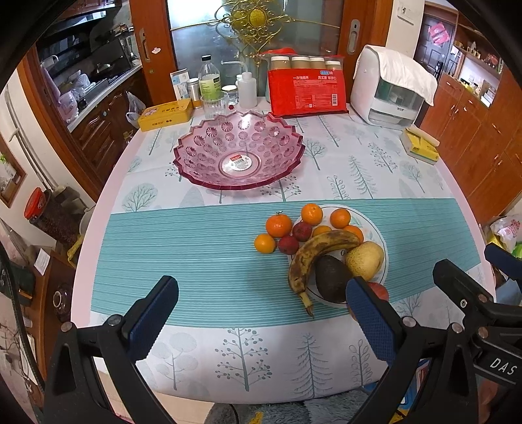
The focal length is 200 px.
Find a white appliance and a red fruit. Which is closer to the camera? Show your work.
White appliance: pixel (387, 105), depth ≈ 48.3 cm
Red fruit: pixel (289, 245), depth ≈ 32.2 cm
Comparison: 32.2 < 48.3
Closer to the camera: red fruit
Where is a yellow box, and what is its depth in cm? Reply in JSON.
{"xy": [173, 112], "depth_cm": 53.4}
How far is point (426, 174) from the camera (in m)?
0.46
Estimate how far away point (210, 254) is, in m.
0.34
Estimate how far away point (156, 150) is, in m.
0.50
